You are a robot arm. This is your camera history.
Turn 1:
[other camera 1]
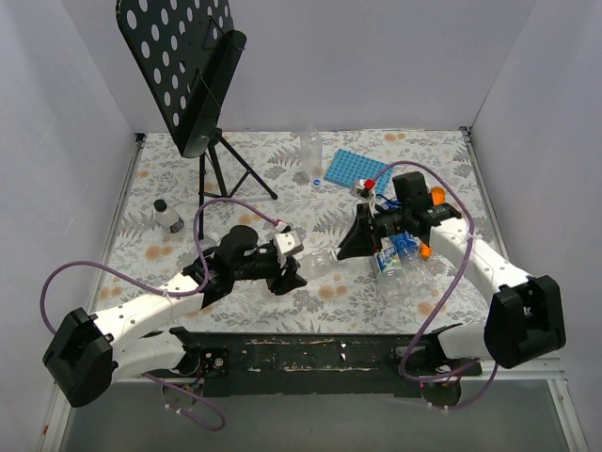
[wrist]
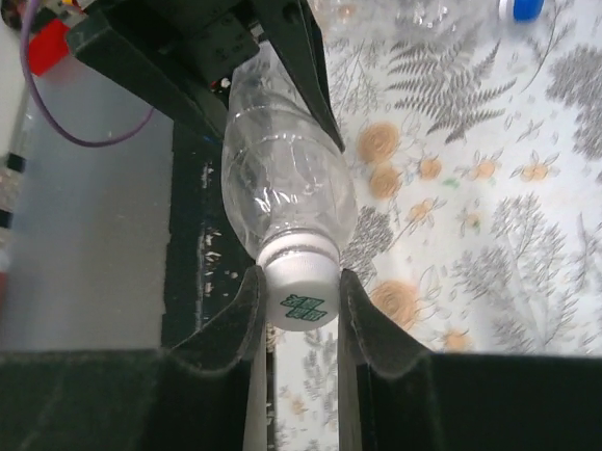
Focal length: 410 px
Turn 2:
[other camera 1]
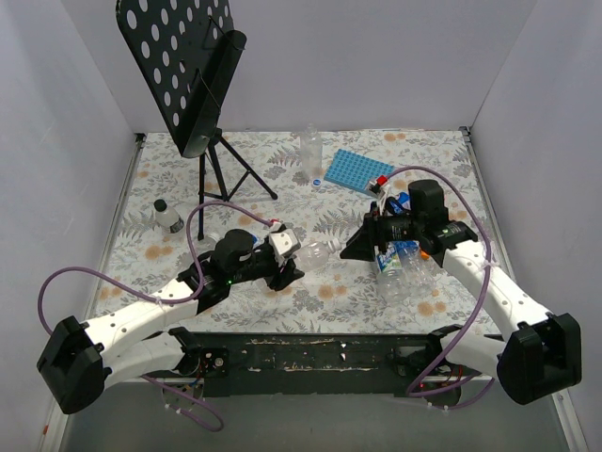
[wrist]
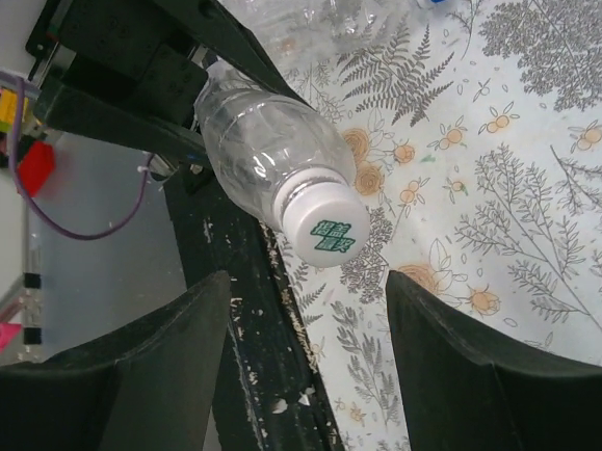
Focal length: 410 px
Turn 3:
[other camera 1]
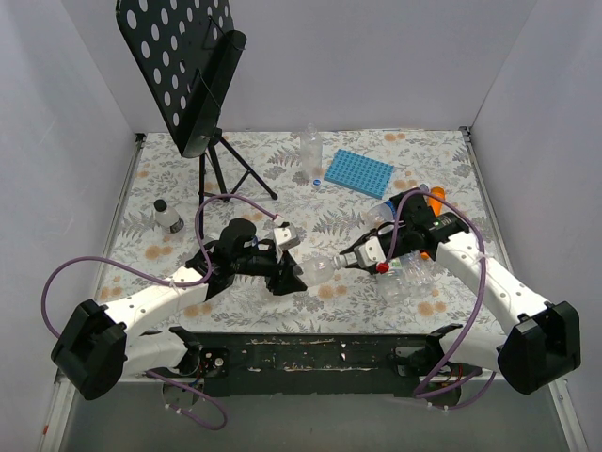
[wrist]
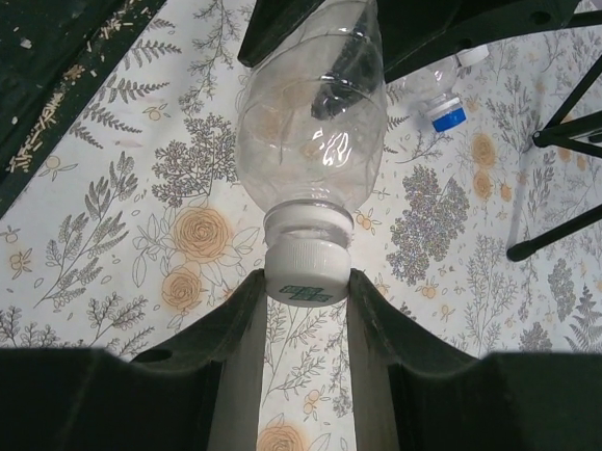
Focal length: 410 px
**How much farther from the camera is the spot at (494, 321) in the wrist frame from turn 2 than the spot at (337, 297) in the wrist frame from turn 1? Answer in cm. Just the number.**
13.6

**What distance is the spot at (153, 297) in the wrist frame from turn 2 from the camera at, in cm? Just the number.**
53.2

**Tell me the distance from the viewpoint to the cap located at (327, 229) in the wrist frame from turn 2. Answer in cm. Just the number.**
14.2

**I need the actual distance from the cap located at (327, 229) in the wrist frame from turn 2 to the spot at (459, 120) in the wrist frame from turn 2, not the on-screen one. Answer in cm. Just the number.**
23.7

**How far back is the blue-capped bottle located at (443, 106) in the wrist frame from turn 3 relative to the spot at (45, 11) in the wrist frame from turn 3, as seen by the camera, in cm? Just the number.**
9.5

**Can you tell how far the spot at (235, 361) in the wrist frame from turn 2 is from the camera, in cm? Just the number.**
41.9

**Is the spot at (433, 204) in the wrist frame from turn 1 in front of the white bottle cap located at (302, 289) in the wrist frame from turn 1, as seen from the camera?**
no

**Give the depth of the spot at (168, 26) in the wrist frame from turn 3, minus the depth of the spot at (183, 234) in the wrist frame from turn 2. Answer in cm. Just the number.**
-21.5

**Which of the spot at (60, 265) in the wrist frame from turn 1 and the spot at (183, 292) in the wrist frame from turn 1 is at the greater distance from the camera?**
spot at (60, 265) in the wrist frame from turn 1

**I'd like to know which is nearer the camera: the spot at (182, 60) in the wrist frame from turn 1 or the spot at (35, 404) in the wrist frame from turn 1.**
spot at (35, 404) in the wrist frame from turn 1

